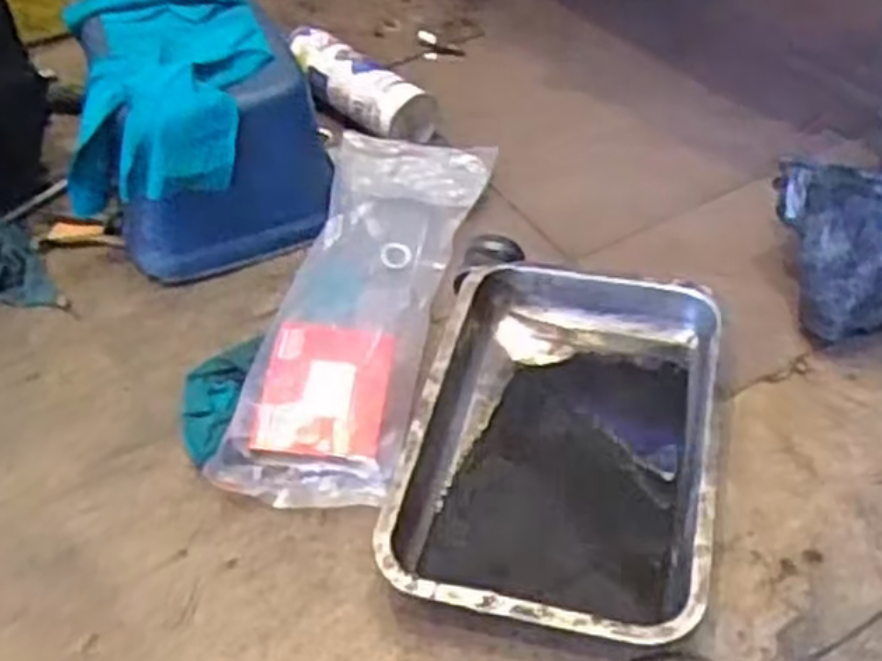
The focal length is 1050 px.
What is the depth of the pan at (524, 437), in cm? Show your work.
Opposite edges: (548, 265), (548, 629)
Real span ≈ 26.9 cm
Span in the image = 629 - 265 = 364 px
Distance from the camera = focal length * real span / span in the image = 1050 * 26.9 / 364 = 77.6 cm
